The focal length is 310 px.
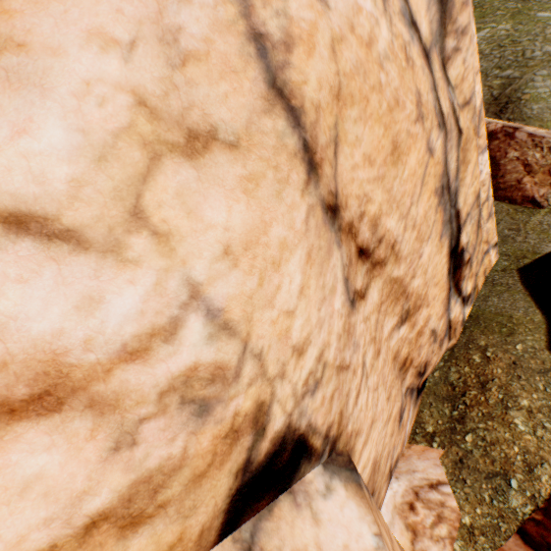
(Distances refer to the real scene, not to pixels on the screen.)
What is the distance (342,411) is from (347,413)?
0.66 feet

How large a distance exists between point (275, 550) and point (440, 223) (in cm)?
625

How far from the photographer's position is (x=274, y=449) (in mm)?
2665

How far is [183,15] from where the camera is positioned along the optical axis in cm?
210

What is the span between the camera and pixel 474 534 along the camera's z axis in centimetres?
658

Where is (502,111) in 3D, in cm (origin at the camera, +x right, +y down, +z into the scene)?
(1205, -873, 1736)

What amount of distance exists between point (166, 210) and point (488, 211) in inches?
464

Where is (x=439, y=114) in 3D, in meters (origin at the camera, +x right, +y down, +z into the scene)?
(2.79, -2.75, 5.52)

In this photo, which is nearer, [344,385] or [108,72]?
[108,72]

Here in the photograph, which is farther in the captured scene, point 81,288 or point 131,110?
point 131,110

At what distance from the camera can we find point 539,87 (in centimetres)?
1703

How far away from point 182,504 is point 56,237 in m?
1.75

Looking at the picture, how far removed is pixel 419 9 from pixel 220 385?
6.21 metres

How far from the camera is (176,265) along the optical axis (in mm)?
1984

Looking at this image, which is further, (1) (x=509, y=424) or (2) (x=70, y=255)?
(1) (x=509, y=424)

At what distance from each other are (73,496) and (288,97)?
10.0ft

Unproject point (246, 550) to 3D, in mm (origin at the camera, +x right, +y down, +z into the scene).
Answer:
(-309, 2849, 3211)

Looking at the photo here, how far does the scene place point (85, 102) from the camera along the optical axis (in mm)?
1716

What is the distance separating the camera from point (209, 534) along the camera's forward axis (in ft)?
6.86

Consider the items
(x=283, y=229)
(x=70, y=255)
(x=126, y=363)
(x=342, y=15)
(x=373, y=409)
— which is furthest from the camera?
(x=373, y=409)

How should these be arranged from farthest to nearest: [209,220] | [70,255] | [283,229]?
[283,229] > [209,220] > [70,255]

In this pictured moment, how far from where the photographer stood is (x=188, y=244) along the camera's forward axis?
2.04m

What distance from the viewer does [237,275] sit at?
225cm
